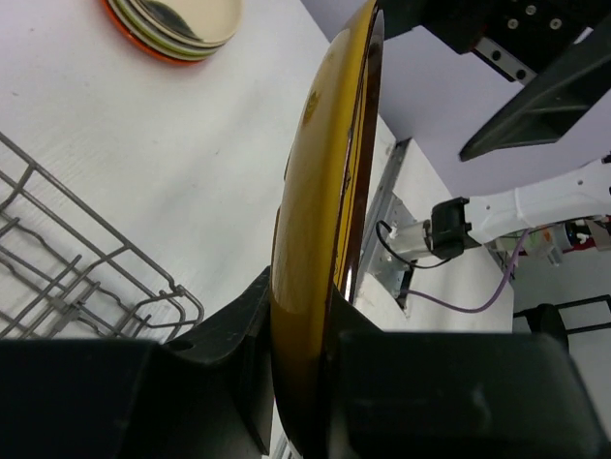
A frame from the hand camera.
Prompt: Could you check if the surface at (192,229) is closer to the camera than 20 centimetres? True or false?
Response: false

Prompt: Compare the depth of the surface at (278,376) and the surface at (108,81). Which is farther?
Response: the surface at (108,81)

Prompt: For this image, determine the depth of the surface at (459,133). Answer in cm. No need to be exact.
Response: 82 centimetres

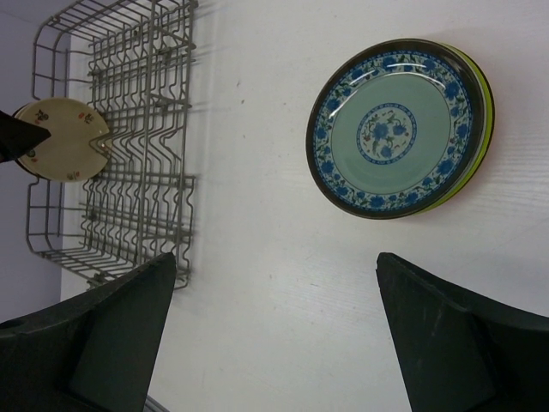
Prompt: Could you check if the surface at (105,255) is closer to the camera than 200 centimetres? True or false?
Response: true

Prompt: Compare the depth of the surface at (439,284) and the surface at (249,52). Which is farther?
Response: the surface at (249,52)

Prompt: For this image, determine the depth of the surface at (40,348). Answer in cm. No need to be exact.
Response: 6 centimetres

